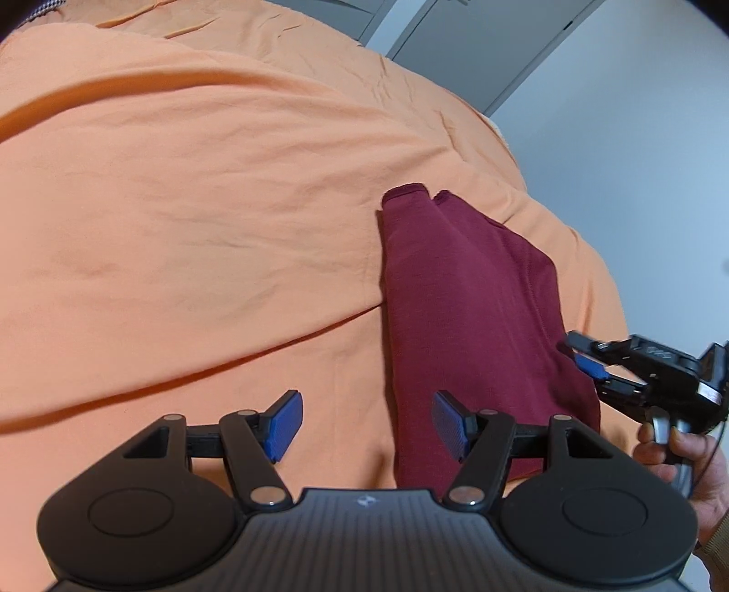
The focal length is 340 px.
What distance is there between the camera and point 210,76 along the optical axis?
257 millimetres

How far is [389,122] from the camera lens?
0.386m

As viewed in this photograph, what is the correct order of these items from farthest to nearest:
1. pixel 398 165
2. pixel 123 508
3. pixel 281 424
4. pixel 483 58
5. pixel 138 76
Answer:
pixel 483 58 → pixel 398 165 → pixel 138 76 → pixel 281 424 → pixel 123 508

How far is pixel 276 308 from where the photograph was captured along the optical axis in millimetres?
202

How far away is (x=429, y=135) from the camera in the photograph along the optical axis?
73.1cm

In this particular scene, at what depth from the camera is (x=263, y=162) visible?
254mm

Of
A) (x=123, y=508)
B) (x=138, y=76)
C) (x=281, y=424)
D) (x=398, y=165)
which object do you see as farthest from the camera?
(x=398, y=165)

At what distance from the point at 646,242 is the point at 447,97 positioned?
113.1 cm

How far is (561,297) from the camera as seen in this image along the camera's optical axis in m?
0.412

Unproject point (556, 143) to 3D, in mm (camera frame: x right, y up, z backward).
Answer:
(1296, 1233, -1915)

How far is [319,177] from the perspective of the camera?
0.922 ft

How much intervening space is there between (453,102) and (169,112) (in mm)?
1093

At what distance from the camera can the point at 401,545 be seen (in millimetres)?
47

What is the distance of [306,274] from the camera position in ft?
0.746

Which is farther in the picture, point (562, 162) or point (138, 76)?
point (562, 162)

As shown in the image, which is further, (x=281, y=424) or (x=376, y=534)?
(x=281, y=424)

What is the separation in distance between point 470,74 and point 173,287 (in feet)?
8.515

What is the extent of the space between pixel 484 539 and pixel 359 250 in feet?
0.783

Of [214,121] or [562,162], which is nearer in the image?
[214,121]

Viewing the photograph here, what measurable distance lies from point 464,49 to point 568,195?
4.144 ft

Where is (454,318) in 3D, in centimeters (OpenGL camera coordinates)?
(5.4, -0.1, -22.2)

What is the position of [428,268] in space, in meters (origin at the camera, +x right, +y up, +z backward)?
(0.040, 0.035, -0.245)

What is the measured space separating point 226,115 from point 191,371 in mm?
242
